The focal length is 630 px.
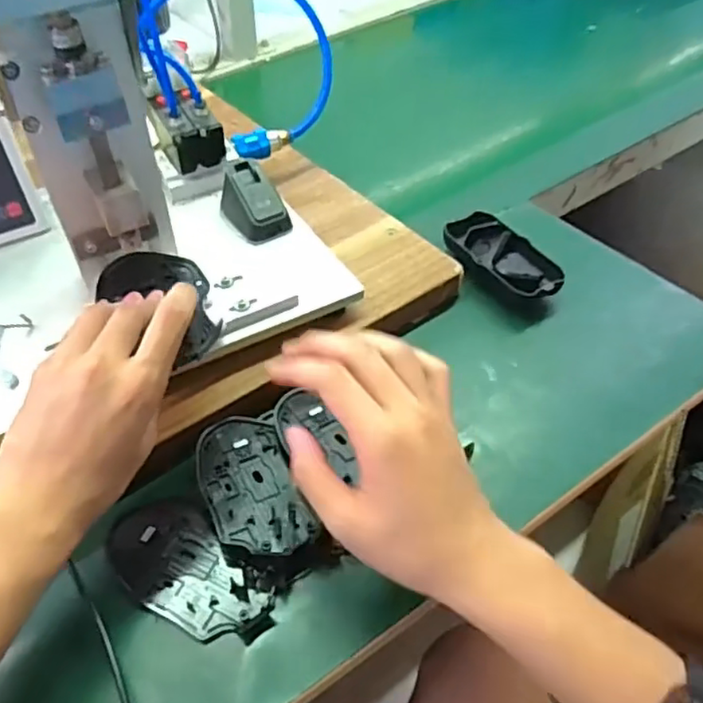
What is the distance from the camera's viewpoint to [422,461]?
31.4 centimetres

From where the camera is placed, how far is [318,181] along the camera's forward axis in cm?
62.8

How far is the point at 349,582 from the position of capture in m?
0.380

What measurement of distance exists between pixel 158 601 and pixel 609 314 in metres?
0.442

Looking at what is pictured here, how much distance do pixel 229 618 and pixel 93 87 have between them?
1.003ft

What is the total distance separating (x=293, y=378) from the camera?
331mm

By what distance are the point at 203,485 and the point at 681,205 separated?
1.036 meters

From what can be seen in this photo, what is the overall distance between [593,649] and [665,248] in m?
1.019

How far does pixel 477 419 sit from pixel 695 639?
0.503 meters

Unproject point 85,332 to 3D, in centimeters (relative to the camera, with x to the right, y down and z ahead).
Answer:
(-14.8, -1.0, 33.8)

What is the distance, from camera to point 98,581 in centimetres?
36.5

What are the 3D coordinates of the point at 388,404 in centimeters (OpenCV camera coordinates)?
(1.8, 2.8, 31.9)

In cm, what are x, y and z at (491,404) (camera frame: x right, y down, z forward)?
(10.4, 4.1, 48.3)

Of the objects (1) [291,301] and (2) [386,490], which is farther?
(1) [291,301]

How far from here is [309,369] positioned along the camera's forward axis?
1.076 feet

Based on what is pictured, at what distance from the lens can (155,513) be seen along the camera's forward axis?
0.397 m

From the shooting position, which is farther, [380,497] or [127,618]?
[127,618]

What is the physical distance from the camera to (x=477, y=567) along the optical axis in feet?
1.038

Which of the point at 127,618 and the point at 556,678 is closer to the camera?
the point at 556,678

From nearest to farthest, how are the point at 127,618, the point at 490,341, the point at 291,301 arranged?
the point at 127,618 < the point at 291,301 < the point at 490,341

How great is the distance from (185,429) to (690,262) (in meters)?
1.008

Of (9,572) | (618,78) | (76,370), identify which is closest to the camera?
(9,572)

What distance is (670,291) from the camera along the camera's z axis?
1.877 feet
